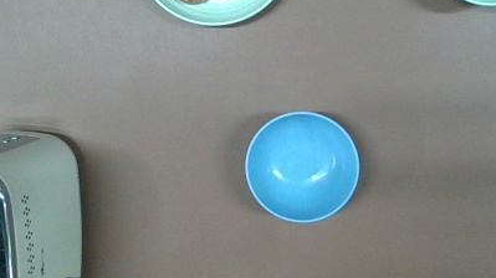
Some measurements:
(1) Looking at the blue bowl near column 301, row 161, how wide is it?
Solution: Approximately 13.9 centimetres.
